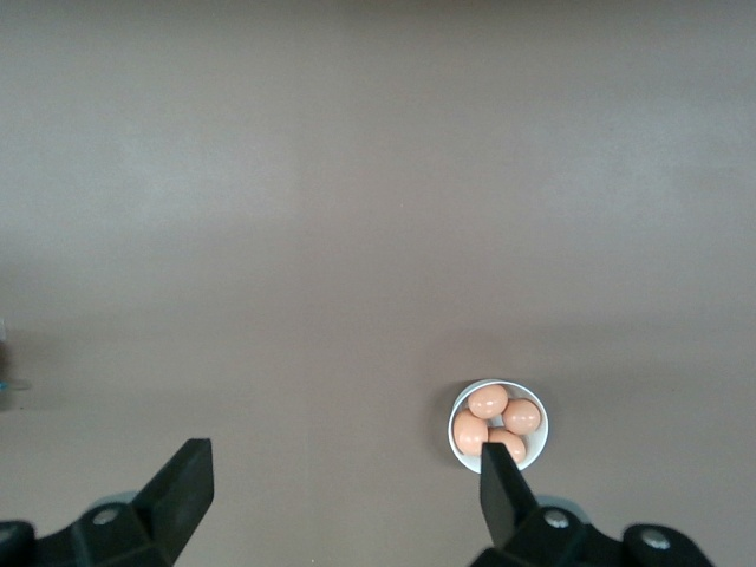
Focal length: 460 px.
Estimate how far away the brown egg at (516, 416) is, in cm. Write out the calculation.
Physical span: about 4.3 cm
Endpoints: (502, 416), (540, 416)
Span in pixels = 540 - 502 = 38 px
Distance = focal length * physical span / span in pixels = 460 * 4.3 / 38 = 52.1 cm
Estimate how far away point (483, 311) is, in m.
0.564
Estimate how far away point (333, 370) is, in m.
0.573
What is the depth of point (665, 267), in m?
0.556
